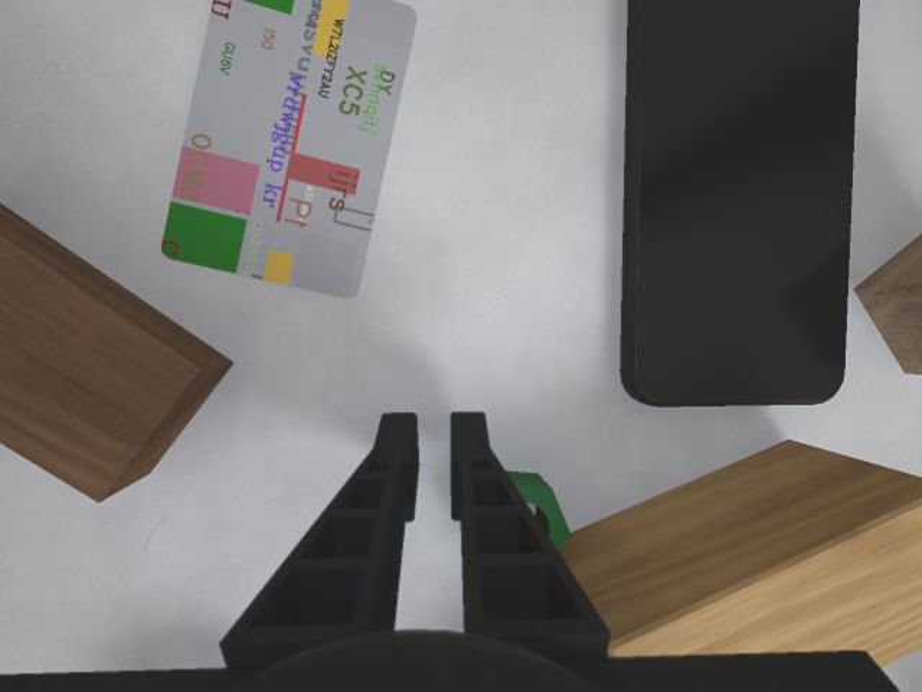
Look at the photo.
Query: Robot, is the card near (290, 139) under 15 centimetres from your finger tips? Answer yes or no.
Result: yes
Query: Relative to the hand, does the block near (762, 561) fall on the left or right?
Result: right
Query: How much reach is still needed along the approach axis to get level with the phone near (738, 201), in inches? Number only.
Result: 1.4
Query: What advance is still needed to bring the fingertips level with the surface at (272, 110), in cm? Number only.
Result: 3.6
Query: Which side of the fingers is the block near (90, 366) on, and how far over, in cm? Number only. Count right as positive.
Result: -7.8
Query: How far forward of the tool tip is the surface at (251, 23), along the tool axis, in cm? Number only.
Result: 4.4
